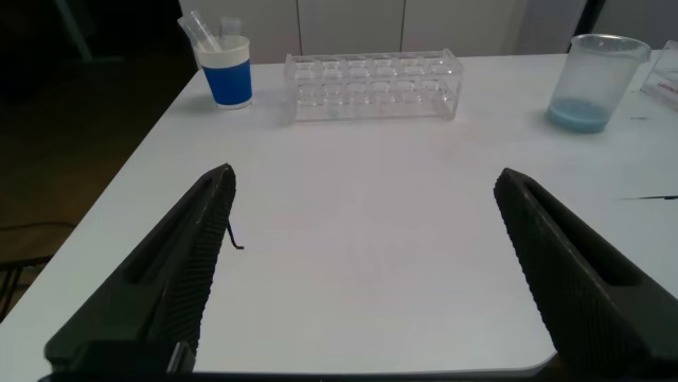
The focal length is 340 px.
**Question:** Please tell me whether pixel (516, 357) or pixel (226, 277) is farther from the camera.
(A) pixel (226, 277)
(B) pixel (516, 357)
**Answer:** (A)

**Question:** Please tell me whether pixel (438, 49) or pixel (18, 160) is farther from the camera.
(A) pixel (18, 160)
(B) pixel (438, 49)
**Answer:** (A)

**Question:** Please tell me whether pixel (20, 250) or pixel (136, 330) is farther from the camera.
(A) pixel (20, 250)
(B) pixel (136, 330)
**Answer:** (A)

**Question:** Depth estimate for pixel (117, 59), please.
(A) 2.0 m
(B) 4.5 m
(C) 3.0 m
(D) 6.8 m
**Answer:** (C)

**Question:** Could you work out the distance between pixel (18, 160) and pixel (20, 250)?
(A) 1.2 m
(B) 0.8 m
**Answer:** (B)

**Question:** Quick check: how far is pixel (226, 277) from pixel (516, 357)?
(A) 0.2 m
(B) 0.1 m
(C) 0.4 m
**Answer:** (A)

